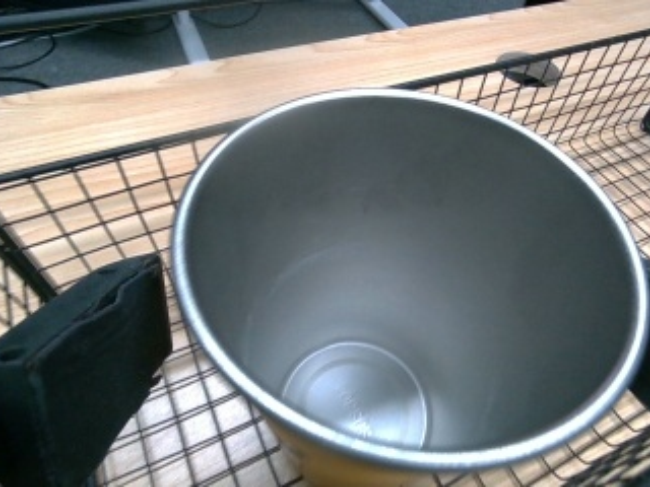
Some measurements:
**Question:** How far is the basket floor at 622,171 away from point 128,226, in centimeters? No need to be exact. Reply in plain English.
**Answer:** They're about 29 centimeters apart.

